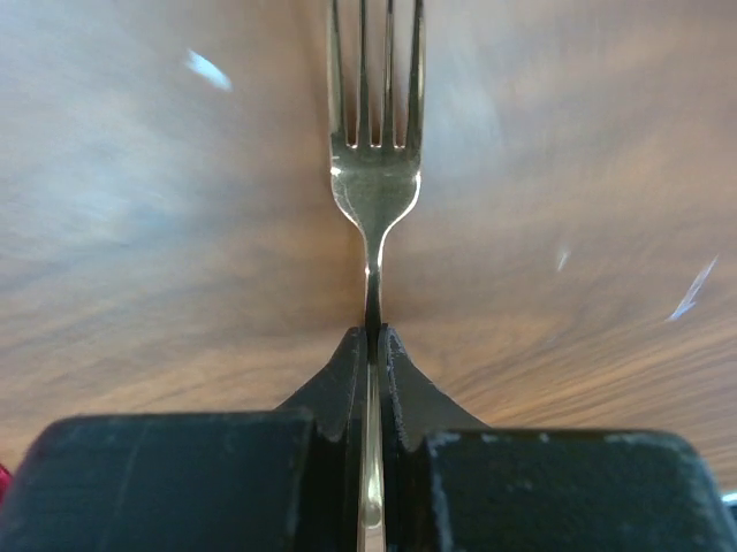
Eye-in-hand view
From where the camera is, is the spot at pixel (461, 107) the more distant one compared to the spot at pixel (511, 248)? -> No.
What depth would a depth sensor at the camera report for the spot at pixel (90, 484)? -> About 3.1 cm.
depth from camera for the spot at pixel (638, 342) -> About 18.8 cm.
